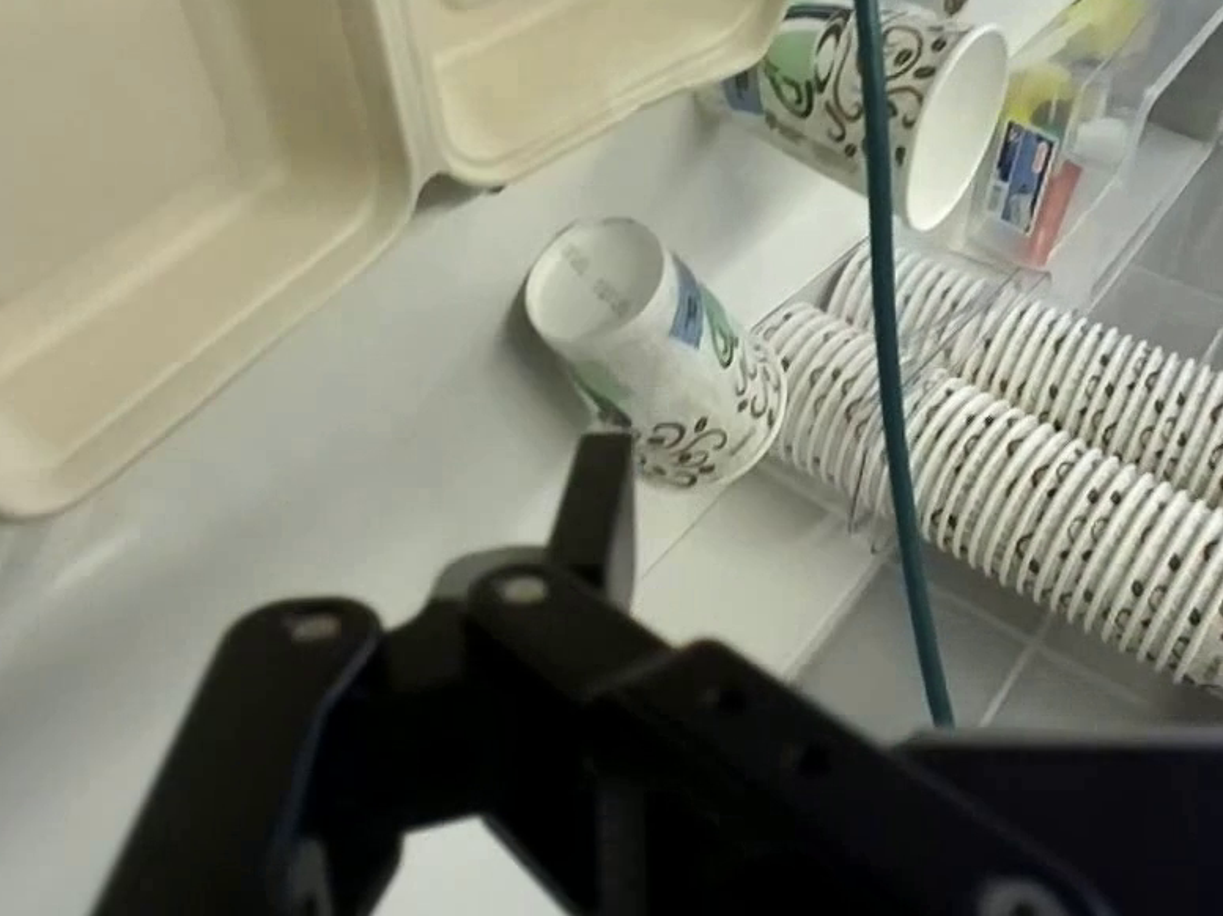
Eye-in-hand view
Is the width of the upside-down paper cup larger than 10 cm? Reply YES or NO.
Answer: NO.
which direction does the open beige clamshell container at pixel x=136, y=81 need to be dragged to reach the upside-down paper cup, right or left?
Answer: Right.
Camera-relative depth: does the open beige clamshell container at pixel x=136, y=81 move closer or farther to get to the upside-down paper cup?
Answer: Farther.
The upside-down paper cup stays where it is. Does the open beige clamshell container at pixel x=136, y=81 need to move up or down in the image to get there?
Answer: Down.
